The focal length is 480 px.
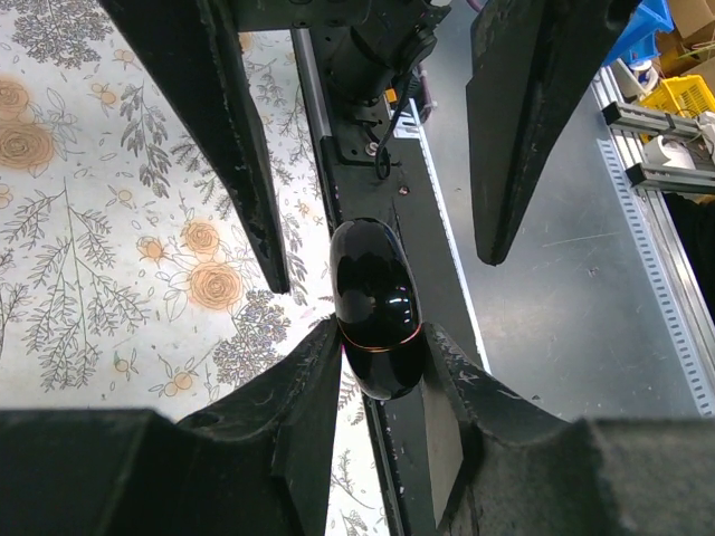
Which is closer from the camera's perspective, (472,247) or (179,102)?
(179,102)

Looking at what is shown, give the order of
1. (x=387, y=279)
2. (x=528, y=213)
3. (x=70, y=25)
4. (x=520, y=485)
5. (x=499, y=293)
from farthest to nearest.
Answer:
(x=528, y=213) > (x=499, y=293) > (x=70, y=25) > (x=387, y=279) > (x=520, y=485)

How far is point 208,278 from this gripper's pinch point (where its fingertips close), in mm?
272

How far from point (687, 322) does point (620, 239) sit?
0.523ft

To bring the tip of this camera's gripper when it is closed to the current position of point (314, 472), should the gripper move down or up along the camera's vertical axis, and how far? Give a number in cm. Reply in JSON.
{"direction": "down", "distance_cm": 1.8}

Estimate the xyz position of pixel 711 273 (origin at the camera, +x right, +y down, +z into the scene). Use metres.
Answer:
(0.720, 0.010, 0.925)

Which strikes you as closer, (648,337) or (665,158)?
(648,337)

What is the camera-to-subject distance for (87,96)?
0.40 m

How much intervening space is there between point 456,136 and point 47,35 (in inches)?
16.05

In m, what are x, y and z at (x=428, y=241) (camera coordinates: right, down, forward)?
(0.074, -0.027, 0.497)

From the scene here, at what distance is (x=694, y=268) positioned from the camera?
960 millimetres

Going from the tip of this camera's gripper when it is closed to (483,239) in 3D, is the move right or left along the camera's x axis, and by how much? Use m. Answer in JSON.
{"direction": "right", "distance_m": 0.033}

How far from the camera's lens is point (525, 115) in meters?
0.12

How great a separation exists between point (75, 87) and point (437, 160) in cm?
35.0

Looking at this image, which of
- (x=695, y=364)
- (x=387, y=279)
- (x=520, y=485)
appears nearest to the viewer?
(x=520, y=485)

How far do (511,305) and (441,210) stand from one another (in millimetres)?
129

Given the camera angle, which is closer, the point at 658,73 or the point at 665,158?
the point at 665,158

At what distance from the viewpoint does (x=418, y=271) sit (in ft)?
1.56

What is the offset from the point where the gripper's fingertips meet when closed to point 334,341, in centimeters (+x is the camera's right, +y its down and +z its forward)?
(-1.3, -0.1, -2.3)

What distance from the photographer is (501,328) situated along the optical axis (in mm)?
499

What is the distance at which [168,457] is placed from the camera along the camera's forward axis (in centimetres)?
3.9

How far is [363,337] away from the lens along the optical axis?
123 millimetres

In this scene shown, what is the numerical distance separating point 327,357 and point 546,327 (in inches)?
18.69

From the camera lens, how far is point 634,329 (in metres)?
0.60

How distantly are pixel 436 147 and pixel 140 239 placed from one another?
33.1 centimetres

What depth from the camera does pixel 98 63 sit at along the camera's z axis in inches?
16.26

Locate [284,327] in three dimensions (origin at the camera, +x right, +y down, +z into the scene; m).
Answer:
(-0.060, 0.050, 0.402)
